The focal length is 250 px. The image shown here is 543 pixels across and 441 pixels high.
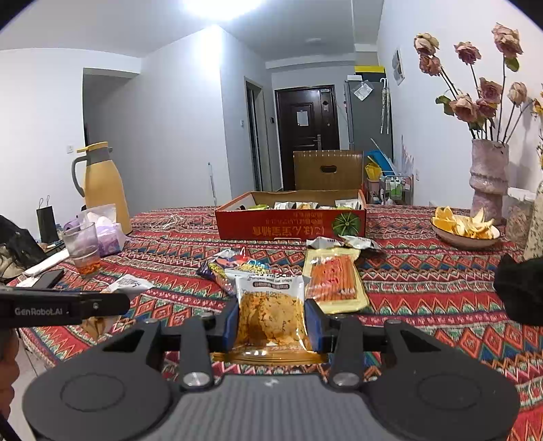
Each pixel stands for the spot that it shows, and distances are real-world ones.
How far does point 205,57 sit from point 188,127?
979 mm

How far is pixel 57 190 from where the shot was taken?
201.8 cm

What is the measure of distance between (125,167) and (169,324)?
4005mm

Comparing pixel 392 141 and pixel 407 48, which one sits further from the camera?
pixel 392 141

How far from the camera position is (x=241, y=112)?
11.074 feet

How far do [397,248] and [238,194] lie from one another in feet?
9.83

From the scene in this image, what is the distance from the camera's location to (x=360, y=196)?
633 mm

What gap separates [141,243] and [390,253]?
1.960 feet

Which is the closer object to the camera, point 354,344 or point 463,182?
point 354,344

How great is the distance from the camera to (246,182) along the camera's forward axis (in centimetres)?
358.0

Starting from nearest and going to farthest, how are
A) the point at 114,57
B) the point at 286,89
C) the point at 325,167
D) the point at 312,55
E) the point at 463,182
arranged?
the point at 463,182
the point at 325,167
the point at 114,57
the point at 312,55
the point at 286,89

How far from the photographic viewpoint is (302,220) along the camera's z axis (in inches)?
20.22

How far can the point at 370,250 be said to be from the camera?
0.45 meters

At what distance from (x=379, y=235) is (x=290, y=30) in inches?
146.68

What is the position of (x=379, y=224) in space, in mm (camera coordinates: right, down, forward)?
(267, 5, 595)

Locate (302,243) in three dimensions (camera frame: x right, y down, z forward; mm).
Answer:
(63, 47, 519)

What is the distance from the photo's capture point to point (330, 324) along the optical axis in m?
0.09

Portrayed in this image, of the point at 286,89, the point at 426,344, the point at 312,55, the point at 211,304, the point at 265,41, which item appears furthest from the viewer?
the point at 286,89

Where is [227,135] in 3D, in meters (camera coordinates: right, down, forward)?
(-0.541, -1.056, 3.007)

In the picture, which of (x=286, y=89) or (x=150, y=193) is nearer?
(x=150, y=193)

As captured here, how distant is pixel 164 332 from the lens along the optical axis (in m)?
0.08

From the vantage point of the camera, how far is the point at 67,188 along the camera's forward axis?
2.15 m

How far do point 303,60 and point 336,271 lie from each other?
4836mm
